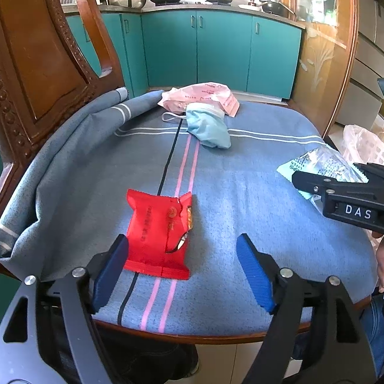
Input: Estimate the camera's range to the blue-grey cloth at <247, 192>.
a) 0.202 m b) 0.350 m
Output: a)
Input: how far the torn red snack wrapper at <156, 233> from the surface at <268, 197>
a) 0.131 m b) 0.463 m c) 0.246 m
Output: a)
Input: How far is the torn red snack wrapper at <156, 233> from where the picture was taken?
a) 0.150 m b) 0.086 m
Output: a)
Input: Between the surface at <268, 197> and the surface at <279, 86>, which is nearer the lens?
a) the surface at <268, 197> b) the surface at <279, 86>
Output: a)
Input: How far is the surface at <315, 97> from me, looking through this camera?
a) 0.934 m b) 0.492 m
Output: a)
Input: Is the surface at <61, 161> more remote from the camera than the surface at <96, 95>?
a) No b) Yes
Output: a)
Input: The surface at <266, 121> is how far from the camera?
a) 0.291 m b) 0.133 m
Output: a)
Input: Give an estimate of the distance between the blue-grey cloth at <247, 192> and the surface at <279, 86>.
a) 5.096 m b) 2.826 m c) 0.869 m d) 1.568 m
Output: d)
